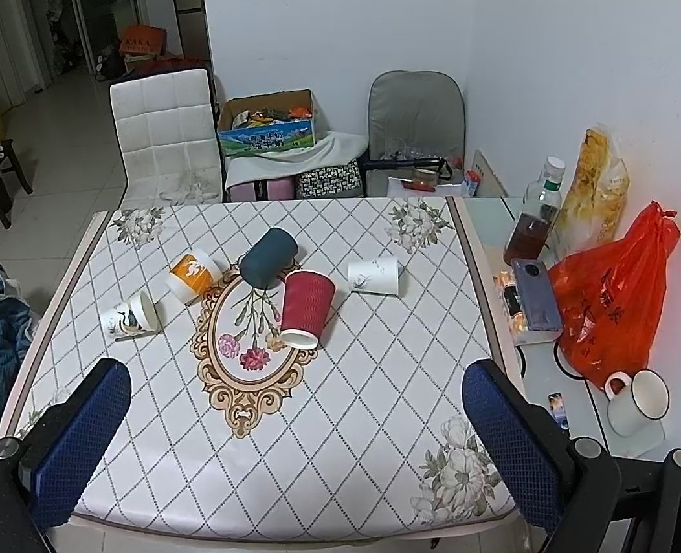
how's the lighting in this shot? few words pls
Indoor, fairly even, a bit dim

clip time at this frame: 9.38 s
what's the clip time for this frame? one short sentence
The clip time is 9.38 s.

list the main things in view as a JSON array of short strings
["paper cups", "patterned tablecloth", "chairs", "cardboard box", "bottle", "plastic bag", "mug", "gripper fingers"]

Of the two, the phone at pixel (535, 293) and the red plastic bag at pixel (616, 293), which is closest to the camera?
the red plastic bag

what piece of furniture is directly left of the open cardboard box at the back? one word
Chair

